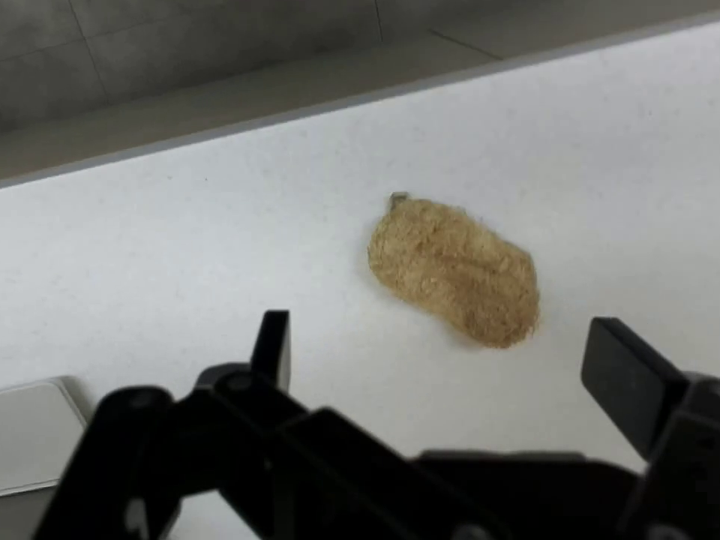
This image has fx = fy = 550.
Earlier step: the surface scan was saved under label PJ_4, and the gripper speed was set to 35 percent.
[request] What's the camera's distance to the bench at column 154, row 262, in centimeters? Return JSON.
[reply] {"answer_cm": 38.5}
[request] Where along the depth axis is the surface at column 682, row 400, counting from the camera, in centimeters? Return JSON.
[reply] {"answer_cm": 11.7}
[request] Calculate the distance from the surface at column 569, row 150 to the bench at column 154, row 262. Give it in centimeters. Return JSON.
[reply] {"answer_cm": 28.7}
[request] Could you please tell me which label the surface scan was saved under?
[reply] The surface scan was saved under label PJ_4.
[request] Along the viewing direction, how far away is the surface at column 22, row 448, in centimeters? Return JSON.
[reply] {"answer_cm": 43.3}
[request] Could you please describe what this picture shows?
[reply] A fuzzy, tan, rounded object lies on a white surface between the black fingers of a gripper, with the edge of a pale, flat item at the left and a grey tiled floor beyond.
